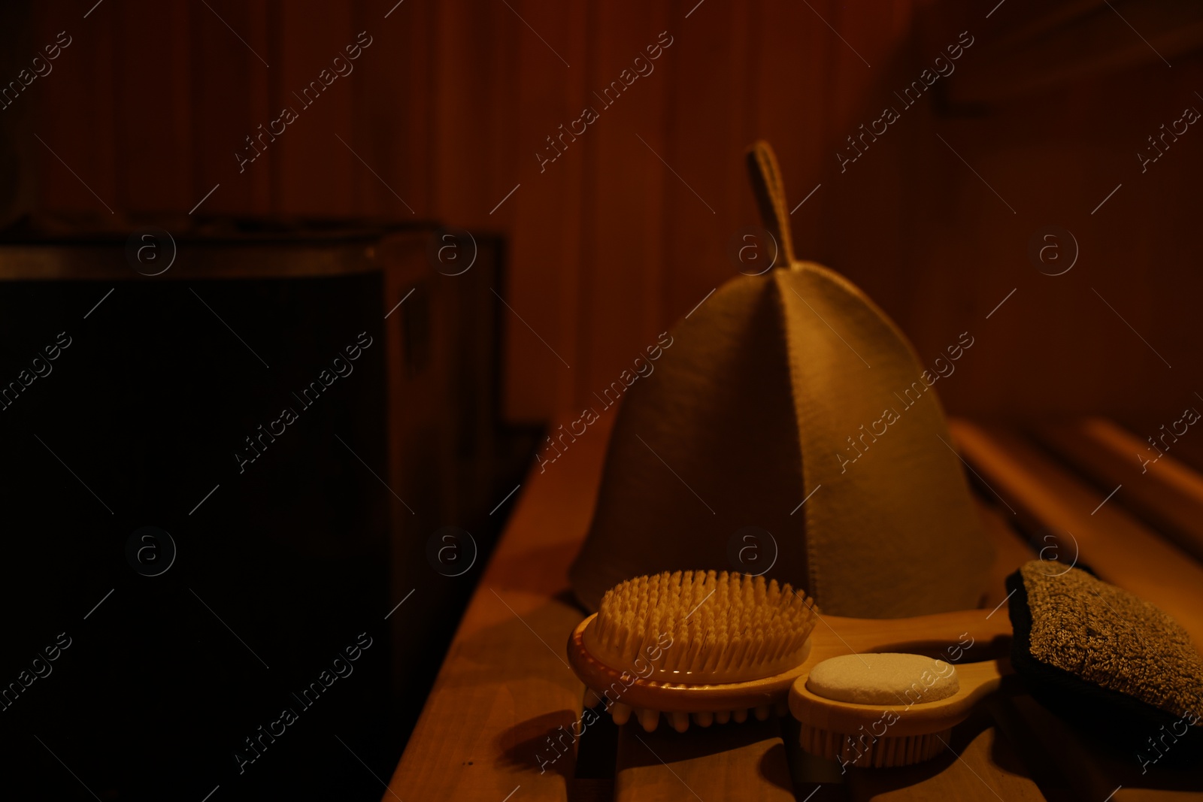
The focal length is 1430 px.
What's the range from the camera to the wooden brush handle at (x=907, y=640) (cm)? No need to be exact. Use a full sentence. The wooden brush handle at (x=907, y=640) appears at a camera distance of 83 cm.
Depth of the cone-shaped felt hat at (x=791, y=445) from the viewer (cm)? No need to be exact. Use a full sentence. The estimated depth of the cone-shaped felt hat at (x=791, y=445) from the camera is 88 cm.
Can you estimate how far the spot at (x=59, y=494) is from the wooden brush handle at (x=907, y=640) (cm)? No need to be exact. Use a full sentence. A string stretched from the wooden brush handle at (x=907, y=640) to the spot at (x=59, y=494) would measure 54 cm.
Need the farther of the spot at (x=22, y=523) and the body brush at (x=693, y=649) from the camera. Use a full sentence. Of the spot at (x=22, y=523) and the body brush at (x=693, y=649), the more remote from the camera is the spot at (x=22, y=523).
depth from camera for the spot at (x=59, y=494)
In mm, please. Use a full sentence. Looking through the camera, the spot at (x=59, y=494) is about 915 mm away.
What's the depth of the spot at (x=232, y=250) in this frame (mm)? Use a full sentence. Relative to the camera, the spot at (x=232, y=250) sits at a depth of 915 mm.
